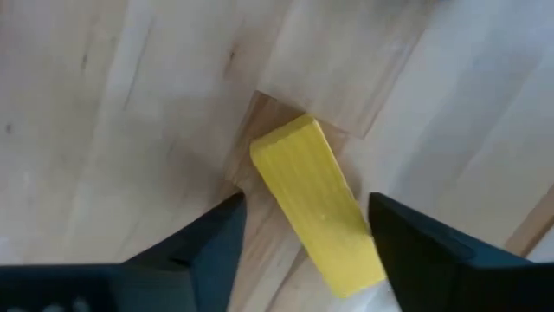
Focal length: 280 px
- What is the distance between the camera and the spot at pixel column 13, row 251 in centimeters?
- 9.7cm
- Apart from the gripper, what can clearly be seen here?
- a yellow block, a wooden surface
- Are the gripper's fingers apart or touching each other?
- apart
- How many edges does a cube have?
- twelve
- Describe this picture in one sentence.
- Two dark gripper fingers are on either side of a yellow block on a light wooden surface.
